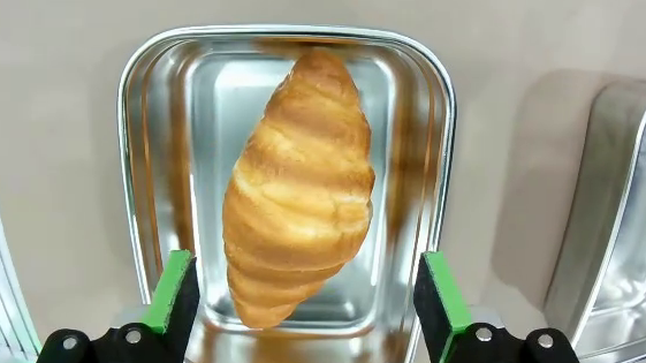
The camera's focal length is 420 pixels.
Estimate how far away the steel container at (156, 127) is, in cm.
16.9
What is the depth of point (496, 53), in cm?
19.4
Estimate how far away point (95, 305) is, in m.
0.243
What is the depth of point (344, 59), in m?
0.190
